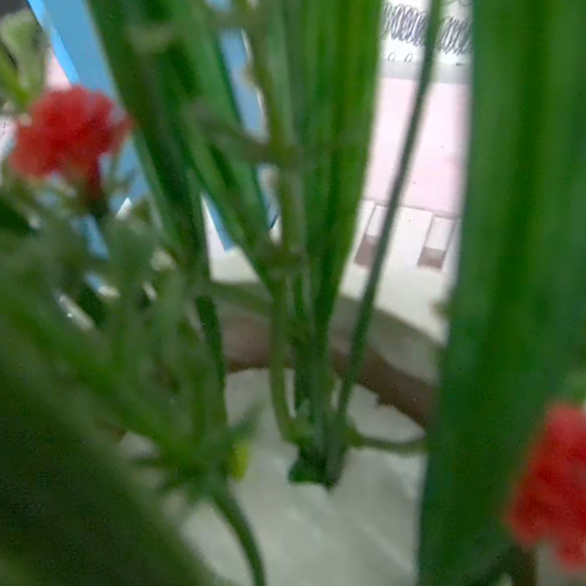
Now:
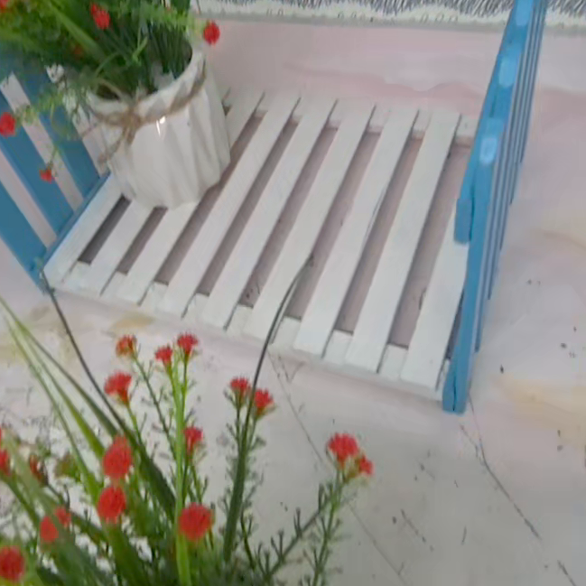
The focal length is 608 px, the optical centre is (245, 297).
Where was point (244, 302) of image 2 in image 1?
out of view
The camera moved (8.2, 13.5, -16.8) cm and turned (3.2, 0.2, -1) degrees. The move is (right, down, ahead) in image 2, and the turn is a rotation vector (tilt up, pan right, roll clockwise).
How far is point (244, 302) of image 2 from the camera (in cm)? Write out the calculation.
Match in image 1: out of view, so can't triangulate
Estimated depth ≈ 37.7 cm
